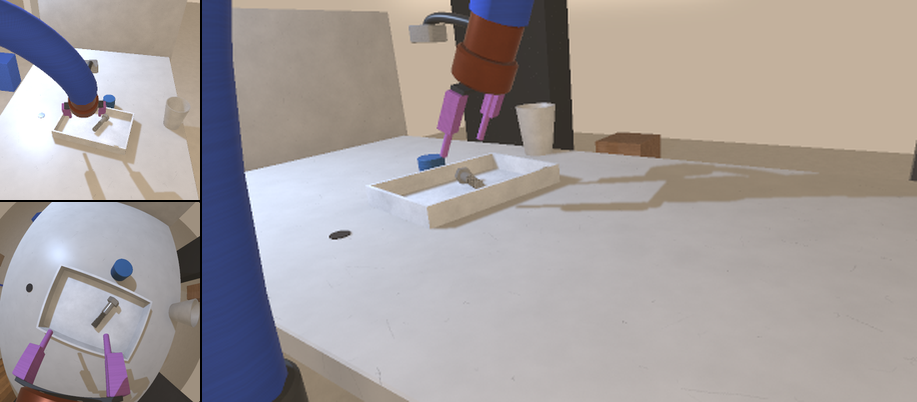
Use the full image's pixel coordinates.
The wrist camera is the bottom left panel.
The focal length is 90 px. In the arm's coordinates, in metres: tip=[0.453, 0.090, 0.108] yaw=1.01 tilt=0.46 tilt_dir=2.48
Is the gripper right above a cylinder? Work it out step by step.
Cylinder: pixel (121, 270)
Where the gripper would land: (81, 324)
Offset right in the image: about 0.086 m
Offset up in the image: about 0.127 m
Image right, in the arm's axes = (cos(yaw), sin(yaw)) = (cos(1.01), sin(1.01)) = (0.532, 0.847)
Image up, in the arm's axes = (-sin(yaw), cos(yaw)) = (-0.847, 0.532)
Move = offset right * image right + offset up * image up = 0.086 * (0.532, 0.847) + 0.127 * (-0.847, 0.532) = (-0.062, 0.140) m
Goal = tip + move = (0.453, 0.090) + (-0.062, 0.140) = (0.391, 0.230) m
Distance to move = sqrt((-0.062)^2 + 0.140^2) = 0.153 m
Lined up (within 0.02 m)? 0.153 >= 0.02, so no
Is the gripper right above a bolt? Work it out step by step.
Bolt: pixel (106, 310)
Where the gripper would land: (81, 324)
Offset right in the image: about 0.055 m
Offset up in the image: about 0.036 m
Image right, in the arm's axes = (cos(yaw), sin(yaw)) = (cos(1.01), sin(1.01)) = (0.532, 0.847)
Image up, in the arm's axes = (-sin(yaw), cos(yaw)) = (-0.847, 0.532)
Move = offset right * image right + offset up * image up = 0.055 * (0.532, 0.847) + 0.036 * (-0.847, 0.532) = (-0.001, 0.066) m
Goal = tip + move = (0.453, 0.090) + (-0.001, 0.066) = (0.452, 0.156) m
Distance to move = sqrt((-0.001)^2 + 0.066^2) = 0.066 m
Lined up (within 0.02 m)? 0.066 >= 0.02, so no
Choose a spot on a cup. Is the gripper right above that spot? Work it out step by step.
Cup: pixel (184, 312)
Where the gripper would land: (81, 324)
Offset right in the image: about 0.271 m
Offset up in the image: about 0.032 m
Image right, in the arm's axes = (cos(yaw), sin(yaw)) = (cos(1.01), sin(1.01)) = (0.532, 0.847)
Image up, in the arm's axes = (-sin(yaw), cos(yaw)) = (-0.847, 0.532)
Move = offset right * image right + offset up * image up = 0.271 * (0.532, 0.847) + 0.032 * (-0.847, 0.532) = (0.117, 0.247) m
Goal = tip + move = (0.453, 0.090) + (0.117, 0.247) = (0.570, 0.337) m
Distance to move = sqrt(0.117^2 + 0.247^2) = 0.273 m
Lined up (within 0.02 m)? 0.273 >= 0.02, so no
